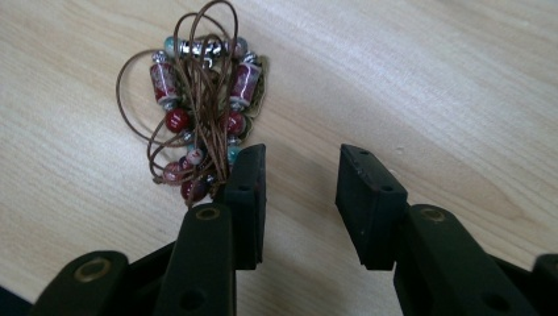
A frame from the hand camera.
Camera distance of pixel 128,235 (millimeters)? 120mm.
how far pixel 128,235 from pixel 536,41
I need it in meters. 0.186m.
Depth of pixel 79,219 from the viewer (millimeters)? 120mm.
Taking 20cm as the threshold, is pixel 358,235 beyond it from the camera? Nope.
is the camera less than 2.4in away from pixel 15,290 Nope.
